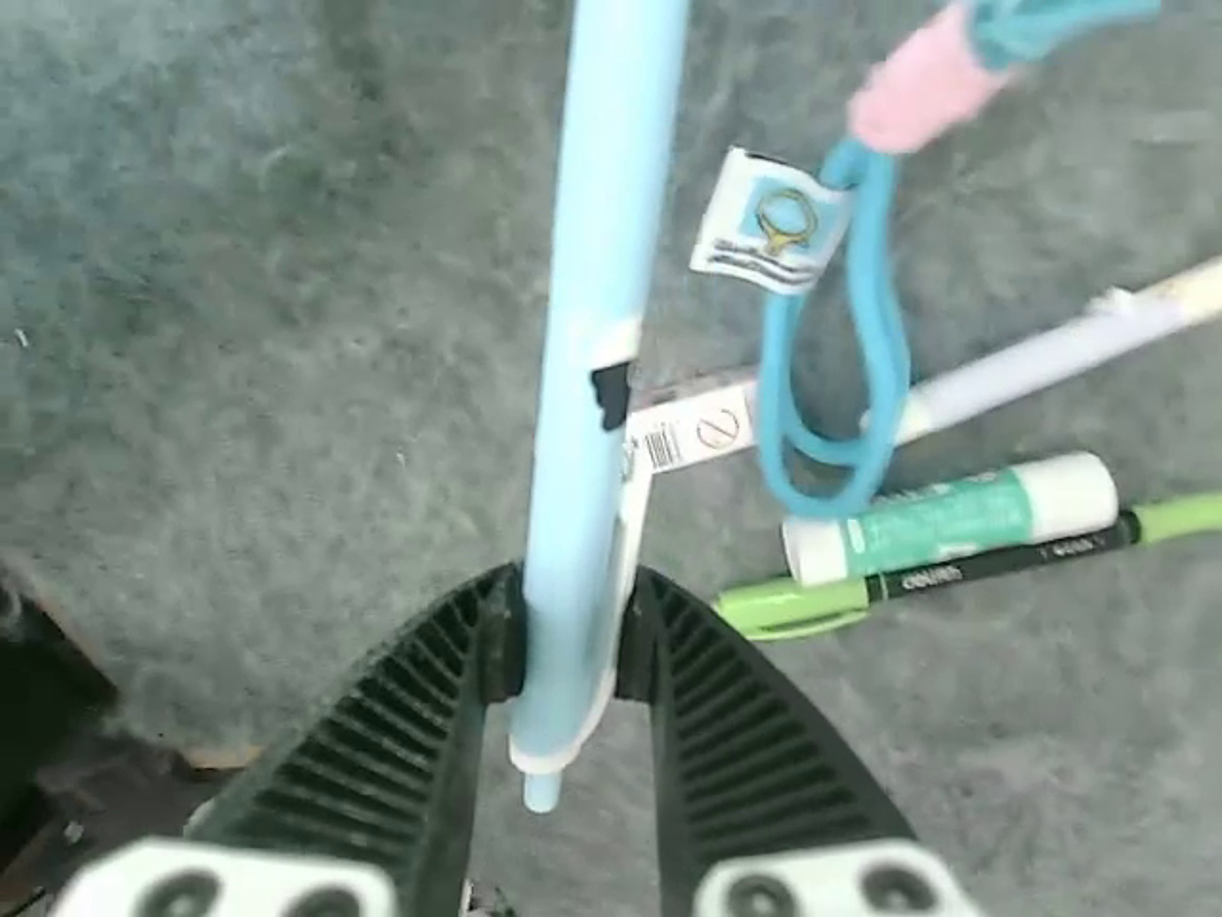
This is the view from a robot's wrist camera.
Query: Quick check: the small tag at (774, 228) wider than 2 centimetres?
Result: Yes.
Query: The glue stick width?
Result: Approximately 1.9 centimetres.
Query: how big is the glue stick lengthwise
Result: Approximately 8.4 centimetres.
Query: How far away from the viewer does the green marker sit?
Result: Approximately 22.9 centimetres.
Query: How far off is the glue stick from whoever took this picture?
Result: Approximately 21.8 centimetres.
